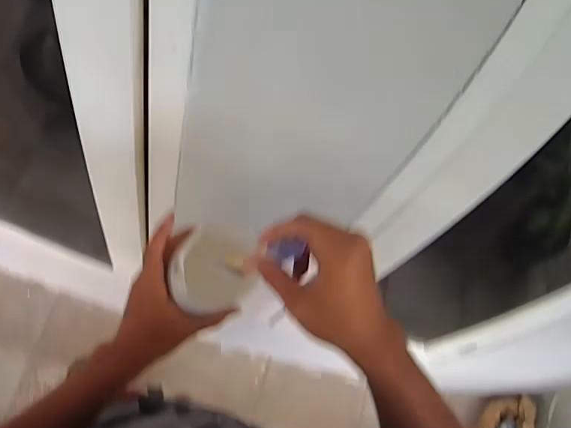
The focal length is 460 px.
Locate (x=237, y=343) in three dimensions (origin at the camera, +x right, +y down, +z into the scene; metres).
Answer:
(-0.155, 0.472, 1.632)

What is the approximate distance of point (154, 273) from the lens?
0.448m

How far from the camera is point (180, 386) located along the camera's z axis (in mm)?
1500

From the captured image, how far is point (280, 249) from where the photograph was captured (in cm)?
37.0

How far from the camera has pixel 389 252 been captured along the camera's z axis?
2.442 ft

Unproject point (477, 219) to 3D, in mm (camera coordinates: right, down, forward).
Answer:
(799, 49, 1797)

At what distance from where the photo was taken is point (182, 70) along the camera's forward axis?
0.422 meters

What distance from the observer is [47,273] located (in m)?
1.492

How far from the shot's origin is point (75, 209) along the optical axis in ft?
5.334

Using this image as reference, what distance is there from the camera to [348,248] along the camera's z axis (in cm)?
35.0

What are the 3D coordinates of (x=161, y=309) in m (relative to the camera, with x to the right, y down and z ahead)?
(-0.120, 0.099, 0.449)

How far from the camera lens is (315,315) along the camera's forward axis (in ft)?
1.196
